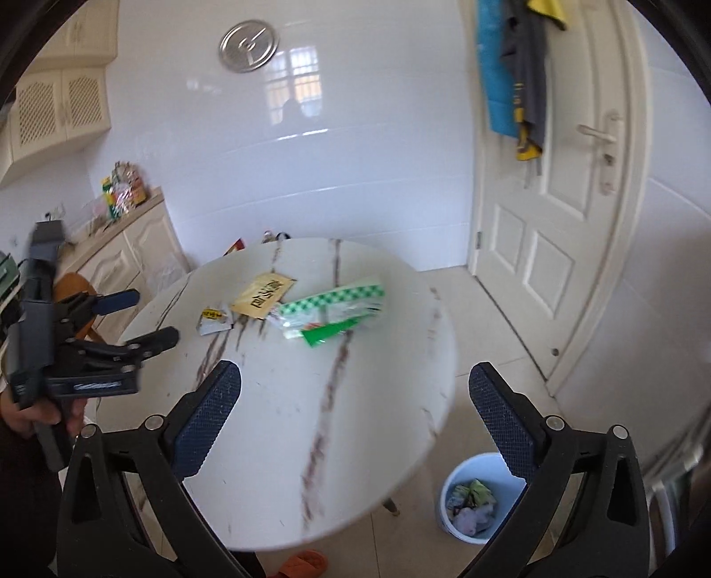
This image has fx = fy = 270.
Pixel <426, 176> is at a depth of one hundred twenty-six centimetres.
Pixel <470, 284> has a depth from the camera of one hundred forty-four centimetres.
Between pixel <228, 140> and pixel <470, 284>, the distance is one hundred forty-five centimetres.
A string stretched from pixel <497, 288> to pixel <178, 432> would measure one hundred forty centimetres.
